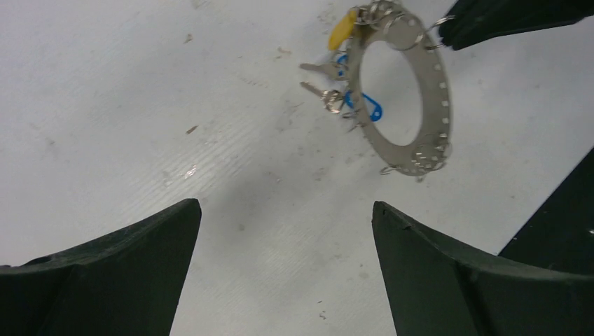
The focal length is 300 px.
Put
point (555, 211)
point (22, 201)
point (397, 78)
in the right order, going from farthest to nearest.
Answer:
point (555, 211) > point (397, 78) > point (22, 201)

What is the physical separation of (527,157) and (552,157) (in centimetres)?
4.0

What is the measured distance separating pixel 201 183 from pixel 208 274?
0.298 feet

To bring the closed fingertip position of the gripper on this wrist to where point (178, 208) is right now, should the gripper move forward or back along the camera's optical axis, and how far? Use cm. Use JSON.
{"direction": "back", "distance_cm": 2.3}

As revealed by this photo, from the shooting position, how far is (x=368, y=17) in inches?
8.37

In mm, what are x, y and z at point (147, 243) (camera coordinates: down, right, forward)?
(23, -48, 98)

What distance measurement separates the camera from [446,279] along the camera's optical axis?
7.5 centimetres

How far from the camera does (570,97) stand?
0.403 m

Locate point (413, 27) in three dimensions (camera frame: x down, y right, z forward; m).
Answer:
(-0.089, 0.073, 0.186)

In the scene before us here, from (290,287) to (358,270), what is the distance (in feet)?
0.253

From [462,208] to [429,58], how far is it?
0.246m

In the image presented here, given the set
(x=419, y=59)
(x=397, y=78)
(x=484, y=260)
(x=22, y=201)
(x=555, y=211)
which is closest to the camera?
(x=484, y=260)

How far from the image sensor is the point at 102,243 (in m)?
0.089

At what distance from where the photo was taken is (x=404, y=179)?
0.348 metres

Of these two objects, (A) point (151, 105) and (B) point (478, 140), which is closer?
(A) point (151, 105)

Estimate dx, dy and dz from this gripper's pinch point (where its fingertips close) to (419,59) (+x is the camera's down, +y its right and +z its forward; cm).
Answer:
(-8.7, 8.2, 3.7)

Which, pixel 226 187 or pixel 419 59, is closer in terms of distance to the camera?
pixel 419 59

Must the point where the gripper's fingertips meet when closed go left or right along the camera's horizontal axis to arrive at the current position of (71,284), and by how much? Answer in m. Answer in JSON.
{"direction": "left", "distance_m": 0.044}

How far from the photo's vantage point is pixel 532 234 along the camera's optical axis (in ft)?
1.251

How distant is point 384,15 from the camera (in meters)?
0.202

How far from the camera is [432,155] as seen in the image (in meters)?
0.202

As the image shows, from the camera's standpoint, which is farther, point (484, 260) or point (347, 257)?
point (347, 257)

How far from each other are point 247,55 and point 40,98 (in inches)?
7.69

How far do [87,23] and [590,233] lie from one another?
64.0 cm

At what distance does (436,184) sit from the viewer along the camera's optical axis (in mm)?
356

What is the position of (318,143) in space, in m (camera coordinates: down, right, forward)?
(-0.030, 0.025, 0.328)

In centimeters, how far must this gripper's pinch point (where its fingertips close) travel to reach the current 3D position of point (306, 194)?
17.5
